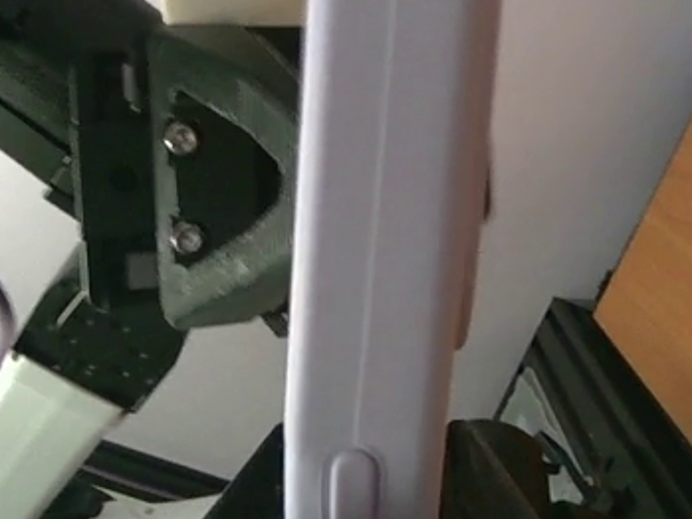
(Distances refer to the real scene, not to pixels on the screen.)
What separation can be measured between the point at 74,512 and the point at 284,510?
17.01 inches

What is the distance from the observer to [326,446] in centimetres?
6.4

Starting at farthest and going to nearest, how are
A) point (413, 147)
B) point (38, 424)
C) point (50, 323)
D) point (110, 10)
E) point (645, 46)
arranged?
point (645, 46) > point (38, 424) > point (50, 323) > point (110, 10) > point (413, 147)

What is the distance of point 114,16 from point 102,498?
31.8cm

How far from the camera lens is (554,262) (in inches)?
26.88

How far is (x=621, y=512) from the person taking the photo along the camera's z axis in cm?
46.9

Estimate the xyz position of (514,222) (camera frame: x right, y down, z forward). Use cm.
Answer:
(14.7, -3.2, 67.2)

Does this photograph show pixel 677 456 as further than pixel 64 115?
Yes

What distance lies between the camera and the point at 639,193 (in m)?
0.657

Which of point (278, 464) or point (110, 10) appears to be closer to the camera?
point (278, 464)

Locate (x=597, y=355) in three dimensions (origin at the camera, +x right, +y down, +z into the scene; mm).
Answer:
(186, 70, 576)

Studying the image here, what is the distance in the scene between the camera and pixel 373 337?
61 mm

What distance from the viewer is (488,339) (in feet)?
2.338

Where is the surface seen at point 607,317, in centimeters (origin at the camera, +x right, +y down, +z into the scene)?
(19.7, 4.3, 58.4)

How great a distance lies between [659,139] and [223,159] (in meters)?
0.562

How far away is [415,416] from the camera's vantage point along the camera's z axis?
63mm

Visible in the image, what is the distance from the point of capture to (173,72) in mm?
158

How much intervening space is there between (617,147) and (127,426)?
1.663 feet

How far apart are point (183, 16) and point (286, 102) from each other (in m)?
0.064

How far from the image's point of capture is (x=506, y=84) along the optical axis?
0.627 m

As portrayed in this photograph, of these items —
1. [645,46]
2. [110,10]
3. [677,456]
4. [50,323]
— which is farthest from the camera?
[645,46]

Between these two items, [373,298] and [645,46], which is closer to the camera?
[373,298]
